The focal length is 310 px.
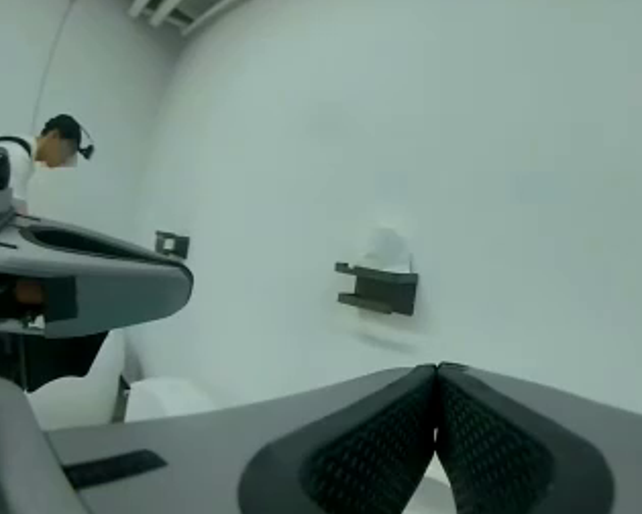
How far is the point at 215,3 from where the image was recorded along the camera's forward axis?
197.6cm

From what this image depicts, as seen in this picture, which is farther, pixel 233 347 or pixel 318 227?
pixel 233 347

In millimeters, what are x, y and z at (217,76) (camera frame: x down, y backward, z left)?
(-939, -1585, 624)

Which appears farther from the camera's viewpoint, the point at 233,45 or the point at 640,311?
the point at 233,45

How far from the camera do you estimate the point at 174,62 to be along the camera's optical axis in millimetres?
2252

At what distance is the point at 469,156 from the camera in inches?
23.65

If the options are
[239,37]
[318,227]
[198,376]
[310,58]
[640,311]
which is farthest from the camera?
[239,37]

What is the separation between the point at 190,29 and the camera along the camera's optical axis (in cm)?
209.5

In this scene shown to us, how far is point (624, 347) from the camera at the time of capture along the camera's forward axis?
36.6 centimetres

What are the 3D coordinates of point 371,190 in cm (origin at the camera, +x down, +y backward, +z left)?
(-17.0, -78.1, -12.6)

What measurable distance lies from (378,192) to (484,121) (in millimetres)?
319

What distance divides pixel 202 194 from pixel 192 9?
1.800 m

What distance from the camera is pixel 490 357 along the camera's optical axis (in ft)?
1.792

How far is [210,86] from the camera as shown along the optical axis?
1.608m

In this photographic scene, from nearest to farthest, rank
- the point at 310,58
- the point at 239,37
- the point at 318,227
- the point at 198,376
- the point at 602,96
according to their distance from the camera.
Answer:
the point at 602,96 → the point at 318,227 → the point at 310,58 → the point at 198,376 → the point at 239,37

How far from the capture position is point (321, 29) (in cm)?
104.0

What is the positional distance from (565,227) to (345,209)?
55.3cm

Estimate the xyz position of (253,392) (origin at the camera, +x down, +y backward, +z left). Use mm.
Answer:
(443, -1053, 237)

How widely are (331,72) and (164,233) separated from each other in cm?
101.4

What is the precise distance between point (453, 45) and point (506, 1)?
0.674 feet

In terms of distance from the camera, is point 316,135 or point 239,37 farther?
point 239,37

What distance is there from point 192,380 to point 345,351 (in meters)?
0.867

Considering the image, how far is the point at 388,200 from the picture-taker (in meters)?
0.743
